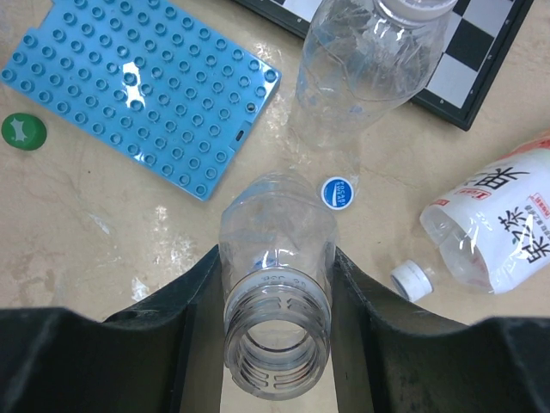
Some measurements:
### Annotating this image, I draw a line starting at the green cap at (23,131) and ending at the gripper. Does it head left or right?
right

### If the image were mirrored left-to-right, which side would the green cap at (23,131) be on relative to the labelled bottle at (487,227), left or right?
right

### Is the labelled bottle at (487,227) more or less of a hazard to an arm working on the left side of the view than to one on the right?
less

